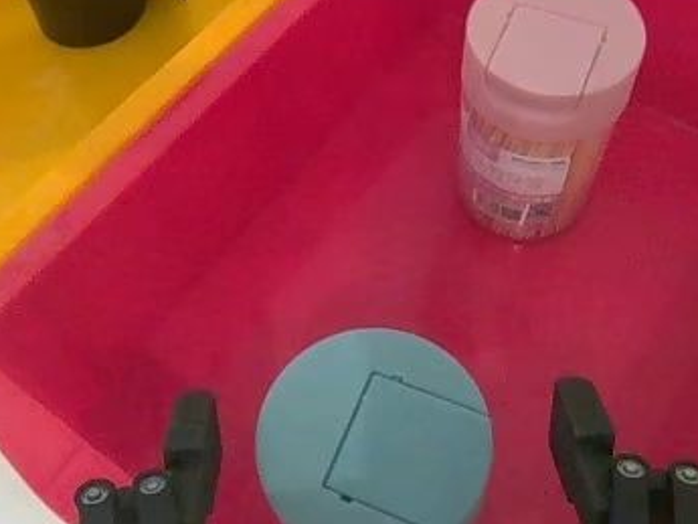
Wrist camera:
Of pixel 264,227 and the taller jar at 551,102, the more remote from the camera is pixel 264,227.
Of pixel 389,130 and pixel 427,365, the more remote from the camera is pixel 389,130.
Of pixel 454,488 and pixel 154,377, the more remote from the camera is pixel 154,377.
